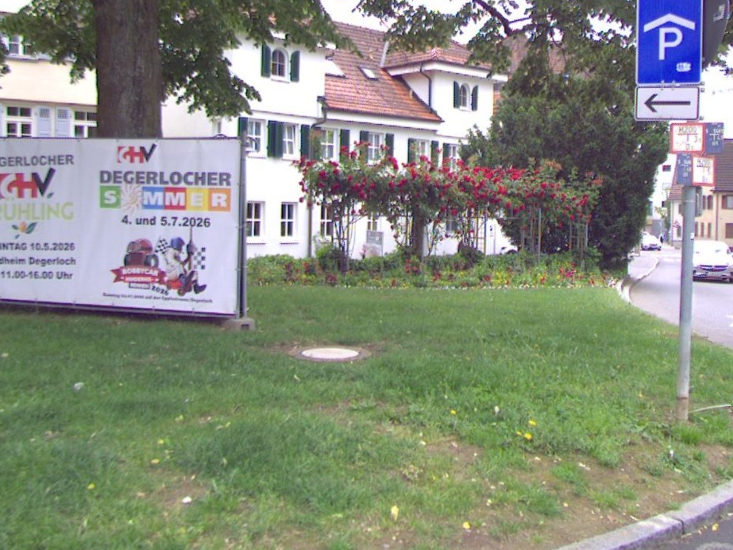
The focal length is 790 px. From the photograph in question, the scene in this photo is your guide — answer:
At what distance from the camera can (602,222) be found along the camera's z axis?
23.1m

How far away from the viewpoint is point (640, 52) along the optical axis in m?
5.19

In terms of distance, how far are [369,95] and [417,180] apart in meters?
13.0

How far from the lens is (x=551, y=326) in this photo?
910 cm

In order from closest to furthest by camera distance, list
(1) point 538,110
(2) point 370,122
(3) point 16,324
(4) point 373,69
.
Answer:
1. (3) point 16,324
2. (1) point 538,110
3. (2) point 370,122
4. (4) point 373,69

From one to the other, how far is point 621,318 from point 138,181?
6.14 metres

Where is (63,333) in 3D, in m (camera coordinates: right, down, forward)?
(-2.81, 0.51, 7.43)

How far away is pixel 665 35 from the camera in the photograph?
5145mm

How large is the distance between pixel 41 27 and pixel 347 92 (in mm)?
16434

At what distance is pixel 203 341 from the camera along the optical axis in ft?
22.4

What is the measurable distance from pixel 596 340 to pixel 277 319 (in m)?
3.38

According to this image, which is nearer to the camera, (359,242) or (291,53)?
(291,53)

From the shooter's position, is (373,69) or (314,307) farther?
(373,69)

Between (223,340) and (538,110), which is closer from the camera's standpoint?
(223,340)

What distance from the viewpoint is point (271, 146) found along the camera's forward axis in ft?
85.5

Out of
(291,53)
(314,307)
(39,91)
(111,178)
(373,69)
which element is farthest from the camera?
(373,69)

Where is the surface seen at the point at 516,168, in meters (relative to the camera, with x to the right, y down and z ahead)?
(4.05, -2.76, 21.03)

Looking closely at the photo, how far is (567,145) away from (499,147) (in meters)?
2.06

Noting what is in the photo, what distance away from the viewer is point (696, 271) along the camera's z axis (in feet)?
93.1

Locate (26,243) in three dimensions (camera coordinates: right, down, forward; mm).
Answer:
(-3779, -348, 8847)

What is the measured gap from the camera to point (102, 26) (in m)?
9.34

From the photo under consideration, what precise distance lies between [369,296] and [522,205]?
966cm

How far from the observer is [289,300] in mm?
10212
